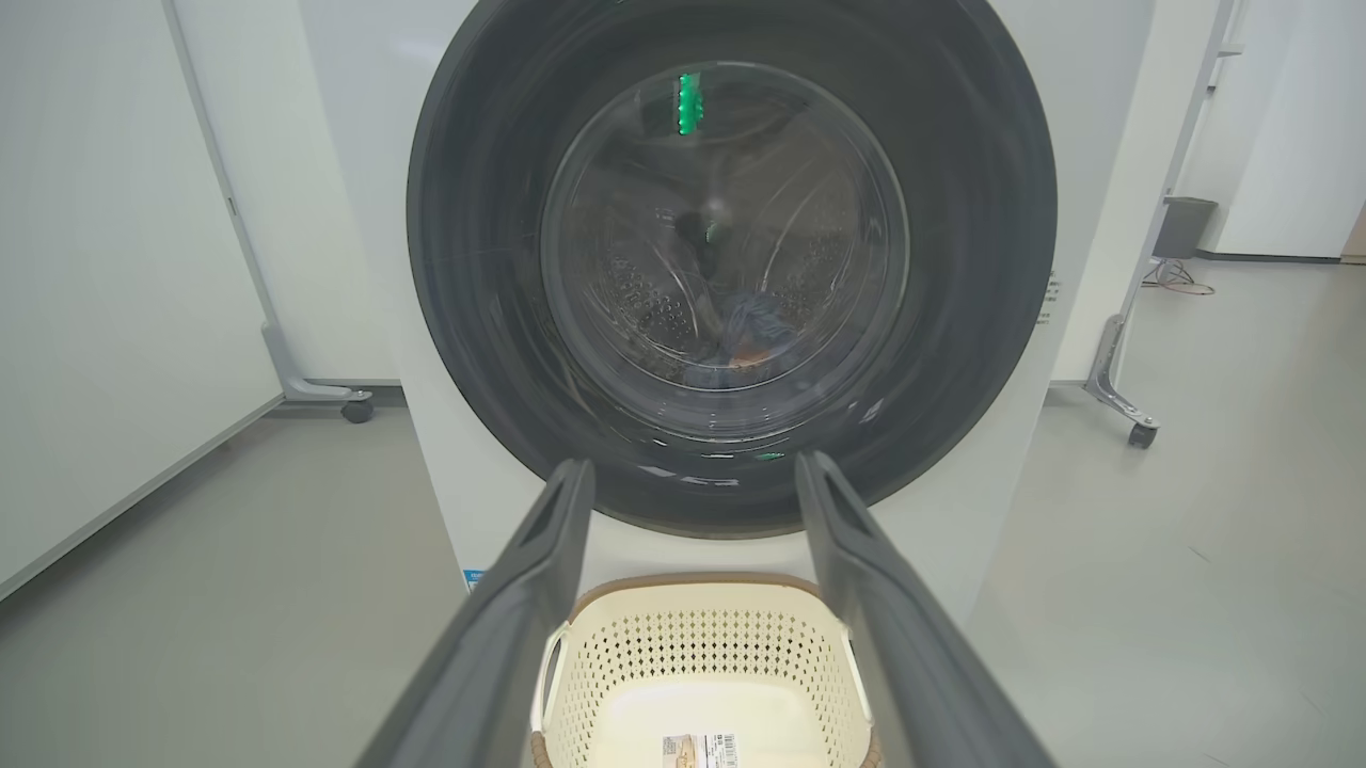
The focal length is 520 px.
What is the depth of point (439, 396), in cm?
48.5
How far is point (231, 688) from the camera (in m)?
0.574
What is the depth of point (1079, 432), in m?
1.104
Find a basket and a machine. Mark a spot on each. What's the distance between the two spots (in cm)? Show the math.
Basket: pixel (685, 654), depth ≈ 58.6 cm
Machine: pixel (728, 209), depth ≈ 44.4 cm
Gap in the image plane ≈ 45.1 cm
Depth gap = 58.6 - 44.4 = 14.2 cm
Distance = sqrt(gap in the image plane^2 + depth gap^2) = sqrt(45.1^2 + 14.2^2) = 47.3 cm
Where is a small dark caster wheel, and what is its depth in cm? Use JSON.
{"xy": [358, 409], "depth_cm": 105.3}
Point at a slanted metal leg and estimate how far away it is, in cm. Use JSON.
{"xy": [1097, 385], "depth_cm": 113.3}
